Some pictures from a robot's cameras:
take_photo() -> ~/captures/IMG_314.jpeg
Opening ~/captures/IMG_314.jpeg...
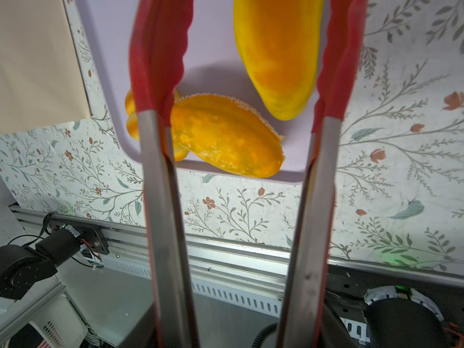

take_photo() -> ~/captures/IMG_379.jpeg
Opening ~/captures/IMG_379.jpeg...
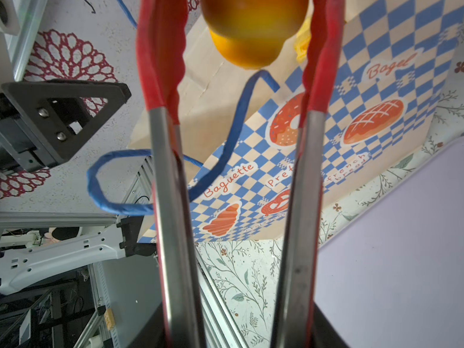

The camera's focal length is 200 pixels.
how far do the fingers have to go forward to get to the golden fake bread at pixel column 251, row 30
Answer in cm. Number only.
4.3

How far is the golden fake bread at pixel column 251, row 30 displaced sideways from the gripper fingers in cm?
right by 0.7

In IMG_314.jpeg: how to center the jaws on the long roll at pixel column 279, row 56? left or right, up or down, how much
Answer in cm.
right by 3.0; up by 9.3

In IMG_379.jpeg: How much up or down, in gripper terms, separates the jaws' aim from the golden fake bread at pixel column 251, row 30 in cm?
up by 10.0

